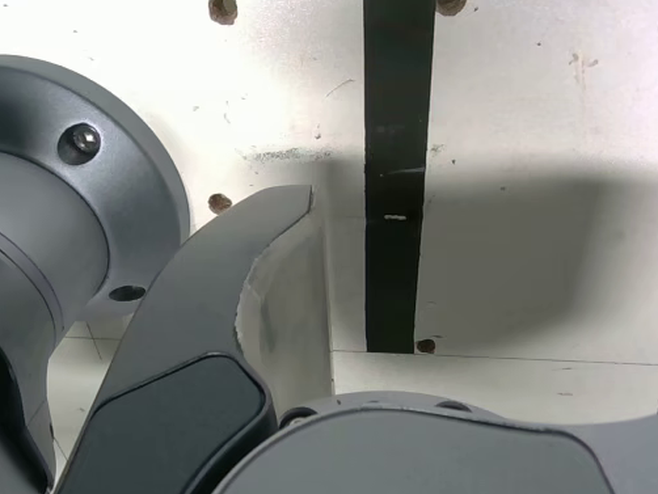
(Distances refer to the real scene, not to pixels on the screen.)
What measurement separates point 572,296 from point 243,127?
0.449 feet

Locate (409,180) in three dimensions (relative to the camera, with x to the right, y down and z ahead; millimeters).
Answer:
(27, -23, 173)

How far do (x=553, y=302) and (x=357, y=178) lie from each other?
92mm

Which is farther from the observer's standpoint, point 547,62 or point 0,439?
point 547,62

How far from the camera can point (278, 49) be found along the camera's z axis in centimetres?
15.1

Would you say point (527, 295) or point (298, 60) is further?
point (527, 295)

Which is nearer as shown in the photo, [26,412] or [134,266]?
[26,412]

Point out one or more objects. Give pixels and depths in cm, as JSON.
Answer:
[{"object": "black strip", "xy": [396, 160], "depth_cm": 16.9}]

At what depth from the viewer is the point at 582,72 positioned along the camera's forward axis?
5.84 inches

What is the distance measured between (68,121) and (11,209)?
0.032 meters

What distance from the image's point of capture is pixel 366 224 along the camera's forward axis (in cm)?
18.4

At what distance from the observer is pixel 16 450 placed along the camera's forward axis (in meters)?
0.131

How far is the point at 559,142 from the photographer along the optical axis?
0.161m

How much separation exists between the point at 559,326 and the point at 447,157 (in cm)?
8.9

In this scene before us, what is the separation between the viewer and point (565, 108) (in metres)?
0.155

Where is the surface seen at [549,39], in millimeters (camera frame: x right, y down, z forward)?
(62, -59, 144)

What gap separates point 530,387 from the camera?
8.94 inches

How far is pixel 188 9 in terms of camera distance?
0.146 meters
